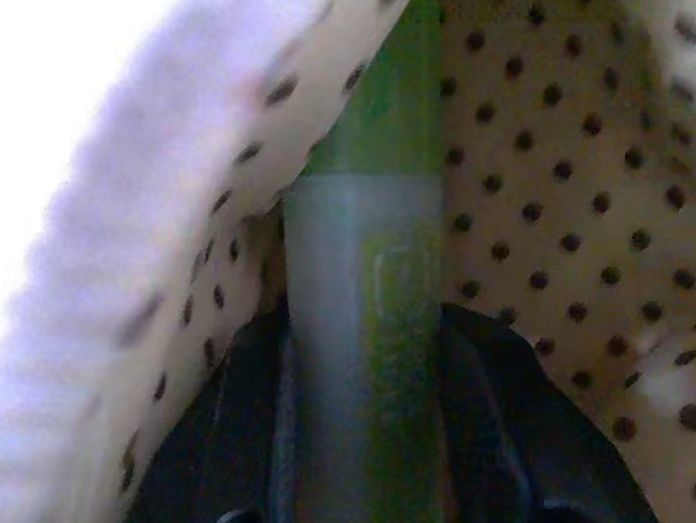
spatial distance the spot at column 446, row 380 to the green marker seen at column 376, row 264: 2 cm.
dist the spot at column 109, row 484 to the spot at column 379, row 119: 6 cm.
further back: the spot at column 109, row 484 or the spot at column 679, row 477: The spot at column 679, row 477.
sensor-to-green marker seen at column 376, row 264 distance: 8 cm.
